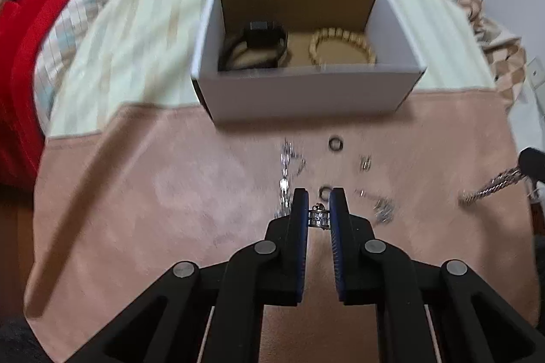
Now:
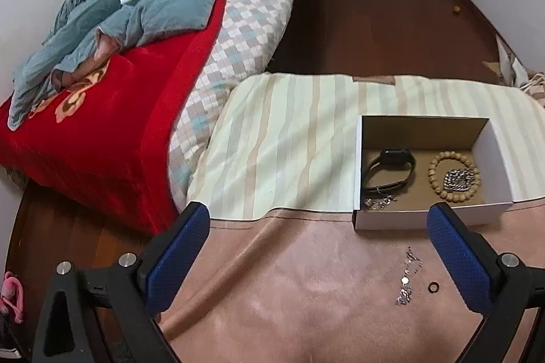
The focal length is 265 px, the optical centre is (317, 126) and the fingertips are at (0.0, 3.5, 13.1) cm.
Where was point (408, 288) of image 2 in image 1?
[290, 196]
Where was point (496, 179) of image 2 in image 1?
[395, 50]
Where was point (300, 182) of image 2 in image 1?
[149, 72]
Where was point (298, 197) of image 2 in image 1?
[146, 89]
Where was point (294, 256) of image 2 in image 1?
[145, 164]
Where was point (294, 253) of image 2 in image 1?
[146, 160]
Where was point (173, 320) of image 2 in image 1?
[41, 268]
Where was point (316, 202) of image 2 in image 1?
[168, 94]
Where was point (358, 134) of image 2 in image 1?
[210, 3]
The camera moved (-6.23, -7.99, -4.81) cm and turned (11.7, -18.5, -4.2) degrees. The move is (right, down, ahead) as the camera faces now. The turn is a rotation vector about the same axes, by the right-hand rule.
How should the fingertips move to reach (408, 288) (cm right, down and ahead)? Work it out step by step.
In image 1: (290, 196)
Lens distortion: too large to triangulate
Estimated depth ≈ 23.8 cm
Right of the camera ≈ 10.1 cm
Down from the camera ≈ 17.9 cm
From the fingertips = (right, down, depth) - fingertips = (10.1, 17.9, 23.8) - (0.0, 3.5, 13.1) = (10.1, 14.4, 10.7) cm
Would the fingertips close on that exact spot? no
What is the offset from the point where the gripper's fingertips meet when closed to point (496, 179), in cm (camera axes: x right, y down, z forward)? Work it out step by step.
In image 1: (395, 50)
Lens distortion: too large to triangulate
Estimated depth ≈ 26.0 cm
Right of the camera ≈ 21.5 cm
Down from the camera ≈ 6.4 cm
From the fingertips = (right, down, depth) - fingertips = (21.5, 6.4, 26.0) - (0.0, 3.5, 13.1) = (21.5, 2.9, 12.9) cm
Would the fingertips close on that exact spot? no
